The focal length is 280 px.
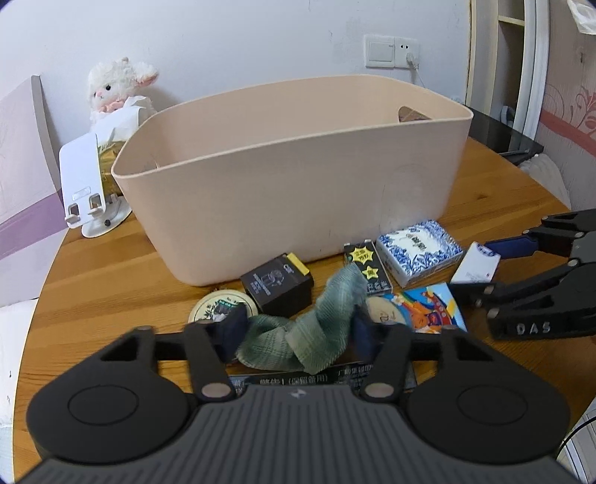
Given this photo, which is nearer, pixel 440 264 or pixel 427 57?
pixel 440 264

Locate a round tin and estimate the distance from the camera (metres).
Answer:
[220,305], 0.188 metres

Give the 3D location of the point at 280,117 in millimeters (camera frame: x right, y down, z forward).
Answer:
(-24, -157, 324)

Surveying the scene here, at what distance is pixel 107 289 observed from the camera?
0.767ft

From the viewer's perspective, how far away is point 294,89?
0.306 metres

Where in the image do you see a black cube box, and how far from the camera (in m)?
(276, 287), 0.184 m

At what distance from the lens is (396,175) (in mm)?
185

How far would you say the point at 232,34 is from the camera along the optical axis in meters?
0.459

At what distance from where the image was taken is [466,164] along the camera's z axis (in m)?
0.358

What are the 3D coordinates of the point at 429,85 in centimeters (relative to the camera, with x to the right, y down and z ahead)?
(38.4, -46.3, 66.0)

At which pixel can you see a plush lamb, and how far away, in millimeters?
(116, 89), 370 millimeters

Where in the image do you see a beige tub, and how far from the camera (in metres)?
(298, 186), 0.168 metres

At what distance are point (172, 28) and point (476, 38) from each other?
84.9cm

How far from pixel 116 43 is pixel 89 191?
0.397m

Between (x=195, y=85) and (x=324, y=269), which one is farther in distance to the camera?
(x=195, y=85)

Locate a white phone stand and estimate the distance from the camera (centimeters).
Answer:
(86, 186), 26.8 centimeters

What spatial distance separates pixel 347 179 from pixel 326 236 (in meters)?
0.052

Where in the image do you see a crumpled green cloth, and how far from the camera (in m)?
(309, 335), 0.124 m

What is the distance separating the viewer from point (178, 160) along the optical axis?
309 millimetres

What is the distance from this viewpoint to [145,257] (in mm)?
263

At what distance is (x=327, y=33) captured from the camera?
509 millimetres

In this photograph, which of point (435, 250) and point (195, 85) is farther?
point (195, 85)

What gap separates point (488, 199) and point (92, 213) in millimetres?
494
